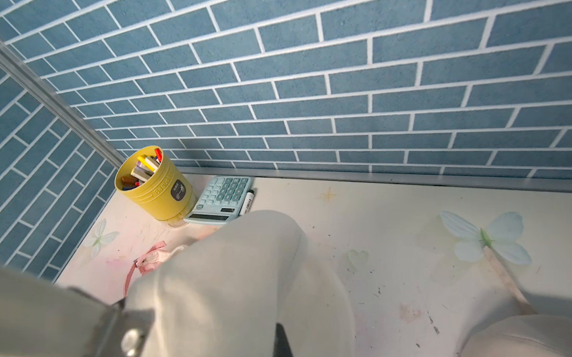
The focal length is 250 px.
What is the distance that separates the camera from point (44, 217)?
0.61m

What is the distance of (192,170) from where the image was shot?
70.1cm

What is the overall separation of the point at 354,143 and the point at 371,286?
9.78 inches

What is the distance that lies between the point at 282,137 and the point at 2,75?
2.229 feet

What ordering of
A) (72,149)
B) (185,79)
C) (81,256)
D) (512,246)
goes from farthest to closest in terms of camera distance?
(72,149) > (81,256) > (185,79) > (512,246)

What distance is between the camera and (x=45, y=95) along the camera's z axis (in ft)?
1.97

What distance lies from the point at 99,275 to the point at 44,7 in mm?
532

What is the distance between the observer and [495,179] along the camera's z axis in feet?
1.57

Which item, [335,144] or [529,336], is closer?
[529,336]

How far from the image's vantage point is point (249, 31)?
1.266 ft

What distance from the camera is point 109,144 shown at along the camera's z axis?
748 mm

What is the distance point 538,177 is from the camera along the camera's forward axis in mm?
459

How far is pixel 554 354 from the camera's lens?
0.26 metres

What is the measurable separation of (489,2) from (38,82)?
2.942ft

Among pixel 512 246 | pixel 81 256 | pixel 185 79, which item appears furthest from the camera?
pixel 81 256

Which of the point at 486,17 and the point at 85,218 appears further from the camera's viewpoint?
the point at 85,218

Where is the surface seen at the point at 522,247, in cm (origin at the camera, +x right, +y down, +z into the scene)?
(34.8, 9.6, 40.1)

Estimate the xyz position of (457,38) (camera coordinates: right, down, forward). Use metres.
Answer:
(0.208, -0.160, 0.340)

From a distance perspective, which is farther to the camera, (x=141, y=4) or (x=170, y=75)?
(x=170, y=75)

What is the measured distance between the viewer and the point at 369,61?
0.39 m

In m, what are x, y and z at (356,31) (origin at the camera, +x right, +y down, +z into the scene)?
(0.093, -0.183, 0.357)

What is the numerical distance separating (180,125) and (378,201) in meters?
0.48

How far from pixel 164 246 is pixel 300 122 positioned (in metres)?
0.41
